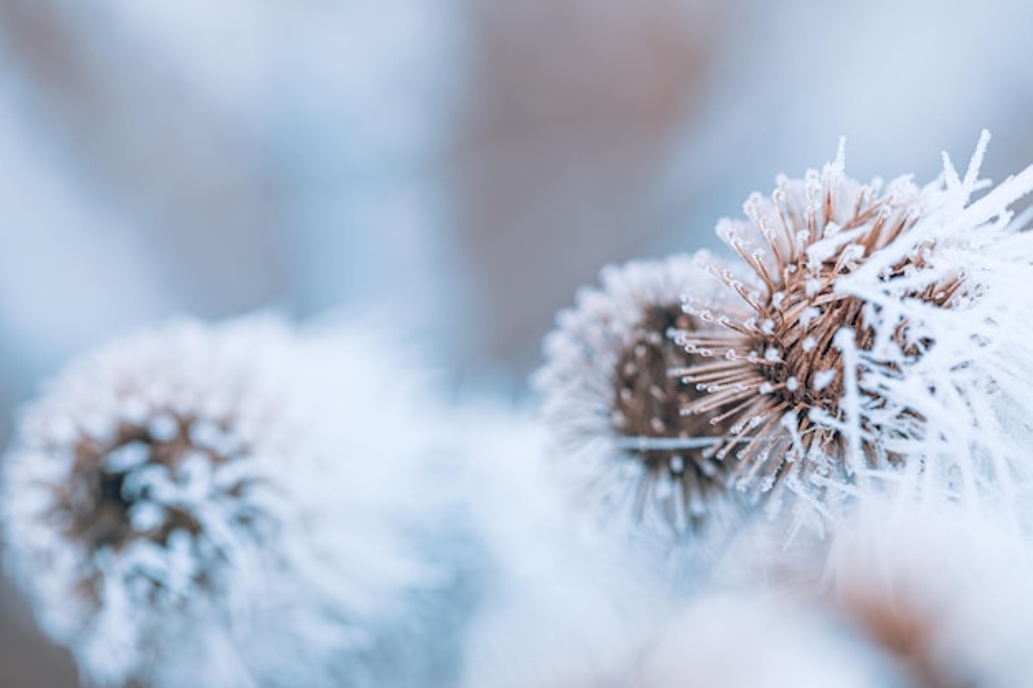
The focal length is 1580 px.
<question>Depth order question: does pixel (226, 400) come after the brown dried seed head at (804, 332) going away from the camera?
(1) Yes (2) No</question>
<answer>(1)</answer>
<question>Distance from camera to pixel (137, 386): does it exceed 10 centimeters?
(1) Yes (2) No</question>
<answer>(1)</answer>
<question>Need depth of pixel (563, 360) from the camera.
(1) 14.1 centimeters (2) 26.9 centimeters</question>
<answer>(1)</answer>
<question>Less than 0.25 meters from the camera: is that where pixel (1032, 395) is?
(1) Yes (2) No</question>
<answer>(1)</answer>
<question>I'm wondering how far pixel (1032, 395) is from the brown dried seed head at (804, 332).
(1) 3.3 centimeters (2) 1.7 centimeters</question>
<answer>(2)</answer>
